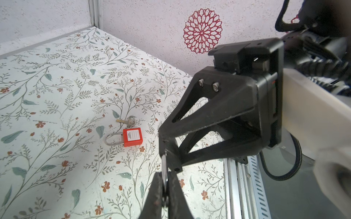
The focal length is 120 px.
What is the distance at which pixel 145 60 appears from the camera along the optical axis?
0.57 meters

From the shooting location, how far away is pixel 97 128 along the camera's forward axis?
1.034 ft

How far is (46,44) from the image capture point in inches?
17.23

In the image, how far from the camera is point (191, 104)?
130 millimetres

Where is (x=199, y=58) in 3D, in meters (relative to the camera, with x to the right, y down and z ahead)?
(0.176, -0.243, 0.637)

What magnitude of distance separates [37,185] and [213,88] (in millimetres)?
328

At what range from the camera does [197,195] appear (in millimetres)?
294

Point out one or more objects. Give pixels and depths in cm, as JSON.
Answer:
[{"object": "red padlock", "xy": [133, 137], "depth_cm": 31.0}]

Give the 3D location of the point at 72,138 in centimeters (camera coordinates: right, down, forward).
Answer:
(-21.2, 6.5, 28.3)

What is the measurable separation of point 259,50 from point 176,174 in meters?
0.10

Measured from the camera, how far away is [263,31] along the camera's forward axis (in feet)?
1.63

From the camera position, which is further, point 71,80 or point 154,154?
point 71,80

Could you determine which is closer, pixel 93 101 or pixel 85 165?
pixel 85 165

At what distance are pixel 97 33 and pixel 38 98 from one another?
0.41m

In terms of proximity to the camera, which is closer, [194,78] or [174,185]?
[174,185]

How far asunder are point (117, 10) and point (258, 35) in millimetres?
656

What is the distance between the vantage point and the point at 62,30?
52.2 centimetres

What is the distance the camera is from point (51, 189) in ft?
0.73
